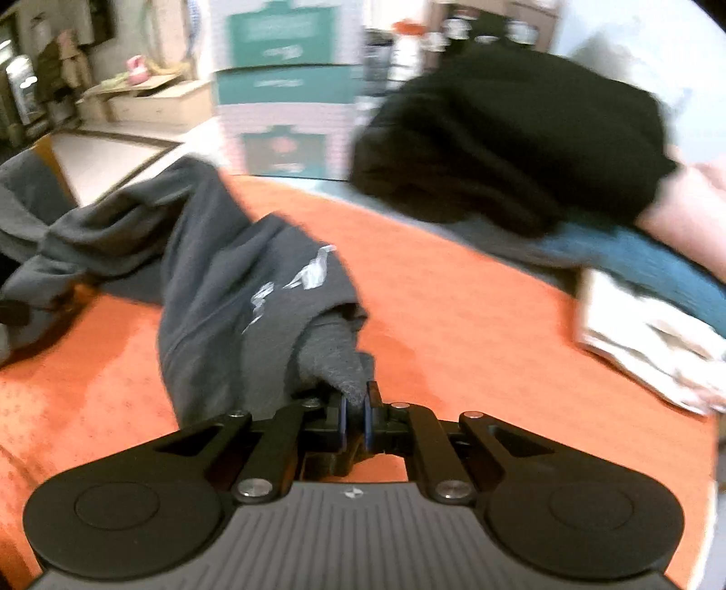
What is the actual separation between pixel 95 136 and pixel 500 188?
387.0cm

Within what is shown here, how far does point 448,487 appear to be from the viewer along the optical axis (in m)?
0.055

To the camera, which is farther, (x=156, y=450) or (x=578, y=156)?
(x=578, y=156)

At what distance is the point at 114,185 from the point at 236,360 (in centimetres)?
243.5

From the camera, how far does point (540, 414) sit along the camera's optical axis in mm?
233

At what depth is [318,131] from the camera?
1.124ft

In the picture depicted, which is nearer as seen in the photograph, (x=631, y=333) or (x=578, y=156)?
(x=578, y=156)

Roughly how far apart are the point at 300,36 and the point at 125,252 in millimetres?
266

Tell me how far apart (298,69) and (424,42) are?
1.639ft

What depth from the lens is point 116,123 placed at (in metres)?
2.497

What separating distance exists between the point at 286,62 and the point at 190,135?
2.493 m

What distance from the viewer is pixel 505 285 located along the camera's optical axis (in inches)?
12.14

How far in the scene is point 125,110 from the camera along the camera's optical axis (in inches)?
92.13

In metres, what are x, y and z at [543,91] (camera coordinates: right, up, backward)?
(0.154, 0.173, -0.199)

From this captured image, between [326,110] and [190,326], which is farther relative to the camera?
[326,110]

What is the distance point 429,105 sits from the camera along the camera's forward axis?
231mm

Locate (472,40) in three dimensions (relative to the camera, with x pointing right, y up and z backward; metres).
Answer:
(0.246, 0.549, -0.504)

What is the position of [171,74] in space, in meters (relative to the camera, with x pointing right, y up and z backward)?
(-1.702, 2.170, -2.255)

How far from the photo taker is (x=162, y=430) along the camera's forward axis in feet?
0.699

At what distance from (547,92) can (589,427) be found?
28.2cm

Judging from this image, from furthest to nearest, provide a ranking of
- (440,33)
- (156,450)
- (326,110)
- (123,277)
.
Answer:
(440,33), (326,110), (123,277), (156,450)

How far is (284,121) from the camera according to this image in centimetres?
33.3

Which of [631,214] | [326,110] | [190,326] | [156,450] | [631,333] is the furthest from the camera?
[326,110]
